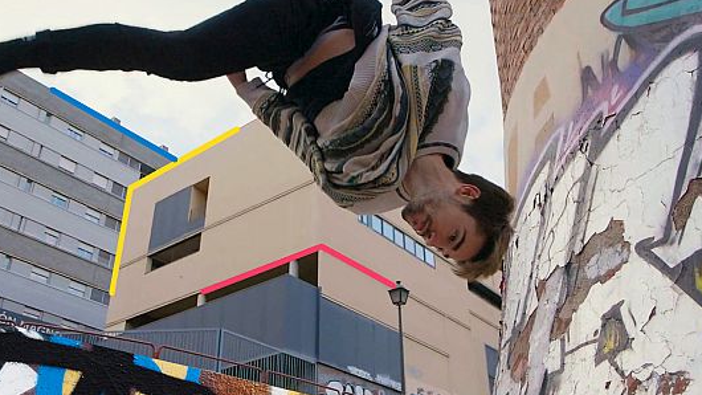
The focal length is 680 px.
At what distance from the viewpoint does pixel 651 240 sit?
7.04 feet

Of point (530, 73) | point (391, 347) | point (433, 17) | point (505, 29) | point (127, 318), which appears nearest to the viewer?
point (433, 17)

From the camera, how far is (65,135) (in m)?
34.8

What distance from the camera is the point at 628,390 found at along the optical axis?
75.6 inches

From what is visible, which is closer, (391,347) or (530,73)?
(530,73)

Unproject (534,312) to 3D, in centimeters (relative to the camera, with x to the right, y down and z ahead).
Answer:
(75, 47, 281)

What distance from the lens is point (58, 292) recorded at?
3207cm

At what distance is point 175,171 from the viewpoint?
2655 centimetres

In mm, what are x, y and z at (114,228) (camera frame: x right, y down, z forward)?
(-12639, 1663, 36207)

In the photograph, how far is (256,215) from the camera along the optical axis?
22.6 metres

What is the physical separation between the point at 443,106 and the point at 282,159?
68.6 feet

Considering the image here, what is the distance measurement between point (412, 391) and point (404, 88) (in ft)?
64.7

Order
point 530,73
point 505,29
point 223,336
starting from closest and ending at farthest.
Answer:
point 530,73, point 505,29, point 223,336

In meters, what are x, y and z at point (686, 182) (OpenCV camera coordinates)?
(1.03, -0.05, 2.12)

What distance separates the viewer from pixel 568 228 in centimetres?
273

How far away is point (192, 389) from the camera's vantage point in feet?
26.6

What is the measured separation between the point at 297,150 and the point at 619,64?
1463mm

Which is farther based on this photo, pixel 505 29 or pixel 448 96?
pixel 505 29

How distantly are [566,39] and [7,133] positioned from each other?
3329 centimetres

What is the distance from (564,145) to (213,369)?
1228cm

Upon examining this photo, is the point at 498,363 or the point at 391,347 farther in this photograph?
the point at 391,347

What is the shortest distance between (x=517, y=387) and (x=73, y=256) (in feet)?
112

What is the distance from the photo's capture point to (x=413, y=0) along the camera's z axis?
2434mm
